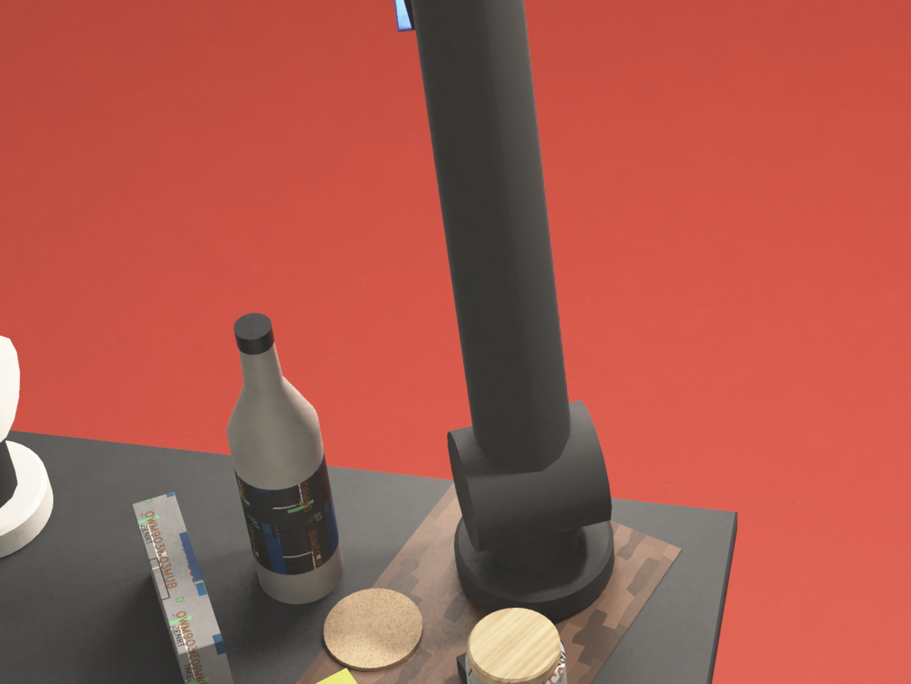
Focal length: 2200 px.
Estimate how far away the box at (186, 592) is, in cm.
177.9
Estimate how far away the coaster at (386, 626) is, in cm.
186.3
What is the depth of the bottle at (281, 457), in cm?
181.3
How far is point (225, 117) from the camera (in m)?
3.470
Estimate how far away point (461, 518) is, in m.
1.921
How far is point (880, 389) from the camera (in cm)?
294.8
